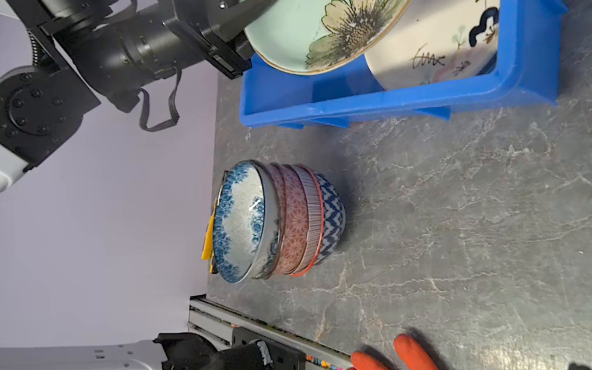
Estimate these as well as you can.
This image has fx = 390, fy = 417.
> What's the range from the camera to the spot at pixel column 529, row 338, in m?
0.268 m
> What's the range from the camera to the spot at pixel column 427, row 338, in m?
0.354 m
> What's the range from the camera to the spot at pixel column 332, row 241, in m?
0.431 m
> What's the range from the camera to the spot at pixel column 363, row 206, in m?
0.443 m
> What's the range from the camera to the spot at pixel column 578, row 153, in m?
0.241 m
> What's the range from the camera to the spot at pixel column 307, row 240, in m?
0.408 m
